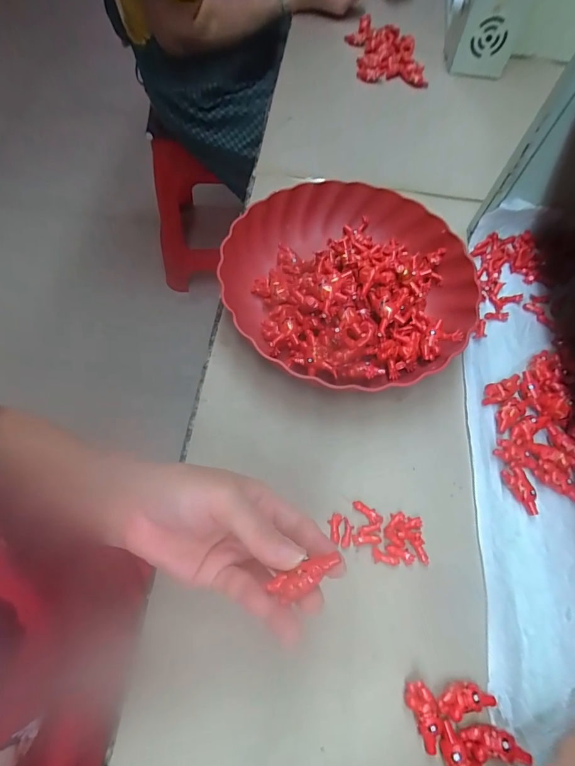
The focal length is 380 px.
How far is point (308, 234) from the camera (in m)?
0.35
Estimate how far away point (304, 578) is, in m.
0.20
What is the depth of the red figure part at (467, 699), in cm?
26.2
